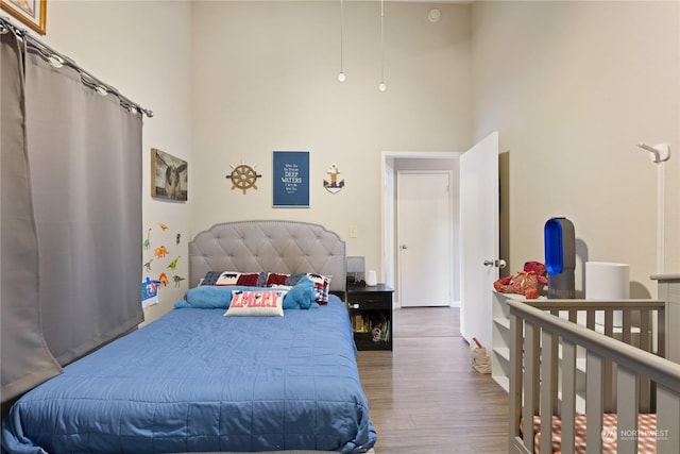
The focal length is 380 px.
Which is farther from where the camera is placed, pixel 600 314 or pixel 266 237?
pixel 266 237

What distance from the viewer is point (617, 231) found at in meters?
2.05

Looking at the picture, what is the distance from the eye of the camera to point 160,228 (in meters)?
3.15

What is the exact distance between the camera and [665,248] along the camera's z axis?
1746mm

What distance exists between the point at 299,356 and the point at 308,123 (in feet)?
8.65

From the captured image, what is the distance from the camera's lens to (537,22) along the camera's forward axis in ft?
9.22

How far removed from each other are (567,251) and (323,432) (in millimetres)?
1634

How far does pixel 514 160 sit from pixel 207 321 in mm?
2748

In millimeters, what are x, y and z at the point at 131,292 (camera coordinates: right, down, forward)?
(-1393, 439, 2531)

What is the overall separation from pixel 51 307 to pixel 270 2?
3.47 m

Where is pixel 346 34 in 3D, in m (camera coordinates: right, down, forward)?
(0.07, -2.00, 3.95)

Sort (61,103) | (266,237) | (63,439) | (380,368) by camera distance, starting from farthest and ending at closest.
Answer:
(266,237), (380,368), (61,103), (63,439)

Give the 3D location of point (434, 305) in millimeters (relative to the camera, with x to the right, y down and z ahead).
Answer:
(1387, 1160, 5598)

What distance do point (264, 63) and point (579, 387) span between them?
3.77 metres

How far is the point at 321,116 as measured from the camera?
3953 millimetres

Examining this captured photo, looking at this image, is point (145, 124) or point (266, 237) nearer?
point (145, 124)

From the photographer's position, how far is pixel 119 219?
235 centimetres

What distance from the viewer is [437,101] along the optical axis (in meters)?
4.04

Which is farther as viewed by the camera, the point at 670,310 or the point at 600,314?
the point at 600,314

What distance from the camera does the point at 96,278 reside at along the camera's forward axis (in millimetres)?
2125

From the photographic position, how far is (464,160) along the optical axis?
3816 millimetres

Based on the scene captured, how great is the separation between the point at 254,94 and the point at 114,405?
3186 mm

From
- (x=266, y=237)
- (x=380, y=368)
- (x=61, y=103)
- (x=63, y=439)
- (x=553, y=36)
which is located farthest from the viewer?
(x=266, y=237)
